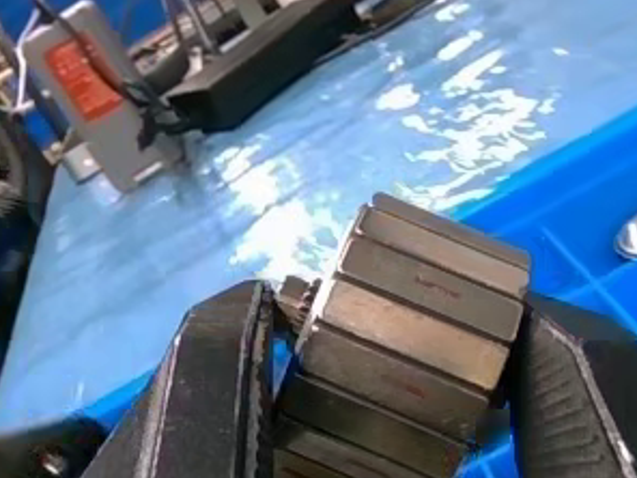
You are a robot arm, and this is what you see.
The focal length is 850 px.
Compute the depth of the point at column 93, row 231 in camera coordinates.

Somewhere near 772 millimeters.

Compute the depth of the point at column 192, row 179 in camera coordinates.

Somewhere near 740 millimeters.

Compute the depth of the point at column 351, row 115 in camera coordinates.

Somewhere near 657 millimeters.

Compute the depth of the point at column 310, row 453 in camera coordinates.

Somewhere near 97 millimeters.

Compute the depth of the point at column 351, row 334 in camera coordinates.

Somewhere near 92 millimeters.

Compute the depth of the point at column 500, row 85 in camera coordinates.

Somewhere near 536 millimeters.

